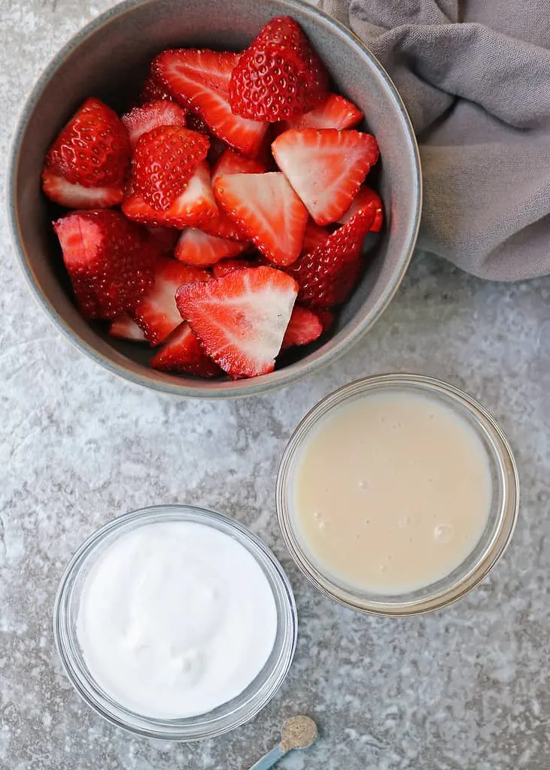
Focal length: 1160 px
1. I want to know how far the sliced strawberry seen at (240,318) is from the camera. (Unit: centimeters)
40.0 cm
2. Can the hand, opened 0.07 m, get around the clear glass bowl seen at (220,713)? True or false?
false
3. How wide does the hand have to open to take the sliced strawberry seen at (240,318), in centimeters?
3.6 cm
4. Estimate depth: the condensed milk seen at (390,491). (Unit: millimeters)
439 mm
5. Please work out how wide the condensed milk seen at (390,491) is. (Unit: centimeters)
7.7 cm
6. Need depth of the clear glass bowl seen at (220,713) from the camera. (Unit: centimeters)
45.4 cm
